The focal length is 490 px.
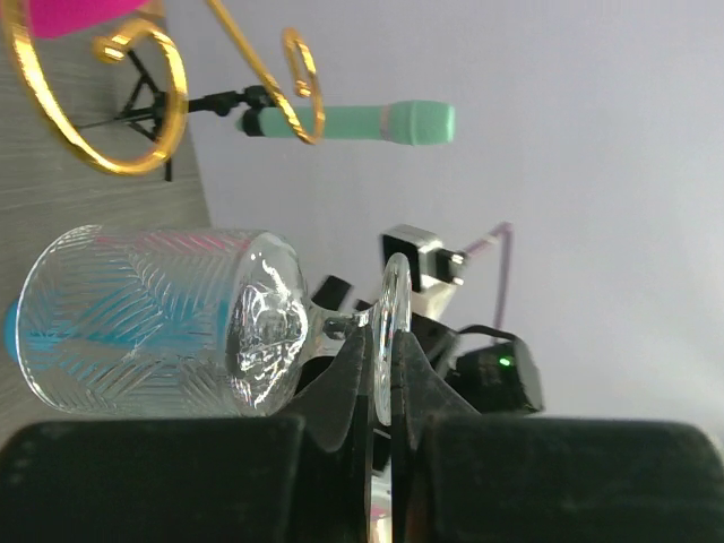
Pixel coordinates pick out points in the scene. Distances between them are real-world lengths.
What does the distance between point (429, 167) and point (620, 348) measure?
439mm

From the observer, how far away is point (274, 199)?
815mm

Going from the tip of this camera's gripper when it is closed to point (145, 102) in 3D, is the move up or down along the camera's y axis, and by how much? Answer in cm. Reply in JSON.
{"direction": "up", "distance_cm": 23.7}

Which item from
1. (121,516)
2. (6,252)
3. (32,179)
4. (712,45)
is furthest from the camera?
(712,45)

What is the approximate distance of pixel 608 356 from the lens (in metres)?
0.80

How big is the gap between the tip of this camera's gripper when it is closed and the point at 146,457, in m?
0.12

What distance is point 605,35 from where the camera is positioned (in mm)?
676

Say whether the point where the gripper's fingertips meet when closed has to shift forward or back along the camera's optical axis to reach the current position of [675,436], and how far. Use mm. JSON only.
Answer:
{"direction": "back", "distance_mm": 117}

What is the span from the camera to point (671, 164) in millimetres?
706

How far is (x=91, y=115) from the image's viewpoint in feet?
1.86

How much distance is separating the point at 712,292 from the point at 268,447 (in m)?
0.91

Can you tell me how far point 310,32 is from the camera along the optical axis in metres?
0.74

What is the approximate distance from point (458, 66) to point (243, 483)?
77.3cm

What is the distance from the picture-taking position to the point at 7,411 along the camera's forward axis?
16.99 inches

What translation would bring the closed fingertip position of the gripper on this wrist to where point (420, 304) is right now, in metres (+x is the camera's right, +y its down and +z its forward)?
(0.038, 0.006, 0.206)

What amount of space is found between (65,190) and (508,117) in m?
0.59

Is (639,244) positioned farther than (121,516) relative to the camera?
Yes

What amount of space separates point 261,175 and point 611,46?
562mm

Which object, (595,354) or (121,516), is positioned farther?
(595,354)

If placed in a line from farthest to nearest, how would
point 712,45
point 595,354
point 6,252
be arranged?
point 595,354 > point 712,45 > point 6,252

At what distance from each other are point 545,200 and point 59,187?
0.64 metres

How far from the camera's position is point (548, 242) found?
766 millimetres

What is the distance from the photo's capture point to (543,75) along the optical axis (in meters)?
0.70

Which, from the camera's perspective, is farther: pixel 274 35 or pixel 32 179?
pixel 274 35

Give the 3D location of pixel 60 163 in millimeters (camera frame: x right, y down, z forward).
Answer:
(-310, -111, 517)

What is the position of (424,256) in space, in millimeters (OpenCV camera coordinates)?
(45, -11, 346)

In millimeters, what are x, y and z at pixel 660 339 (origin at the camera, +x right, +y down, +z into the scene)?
(493, 113, 778)
